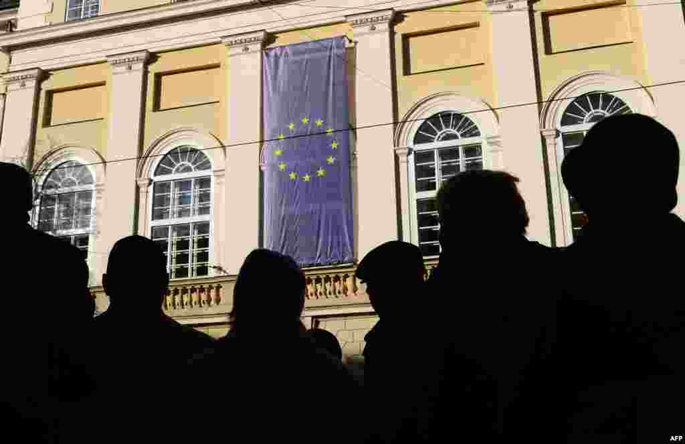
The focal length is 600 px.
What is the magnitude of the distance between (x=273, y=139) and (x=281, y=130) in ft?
0.90

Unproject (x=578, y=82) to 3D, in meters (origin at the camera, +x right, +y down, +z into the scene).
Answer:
(5.10, -3.00, 12.97)

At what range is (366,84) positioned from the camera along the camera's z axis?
46.2 feet

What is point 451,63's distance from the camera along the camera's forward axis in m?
13.9

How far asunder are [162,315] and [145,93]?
46.9 ft

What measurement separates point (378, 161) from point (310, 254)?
104 inches

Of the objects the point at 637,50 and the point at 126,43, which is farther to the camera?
the point at 126,43

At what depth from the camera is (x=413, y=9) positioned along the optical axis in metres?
14.3

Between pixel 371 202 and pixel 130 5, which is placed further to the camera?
pixel 130 5

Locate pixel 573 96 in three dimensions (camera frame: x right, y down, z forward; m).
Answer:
(4.99, -2.71, 12.98)

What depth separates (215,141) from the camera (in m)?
14.6

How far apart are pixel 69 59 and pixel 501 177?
16.7 meters

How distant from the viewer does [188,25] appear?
51.3ft

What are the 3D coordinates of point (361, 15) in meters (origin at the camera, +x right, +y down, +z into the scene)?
(0.46, -4.94, 14.41)

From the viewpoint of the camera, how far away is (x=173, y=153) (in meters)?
14.9

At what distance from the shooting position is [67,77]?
52.5 ft

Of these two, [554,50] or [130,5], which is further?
[130,5]

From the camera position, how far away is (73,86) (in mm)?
15852

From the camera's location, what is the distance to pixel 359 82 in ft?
46.3

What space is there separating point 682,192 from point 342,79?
24.3ft

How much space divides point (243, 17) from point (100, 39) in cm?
399
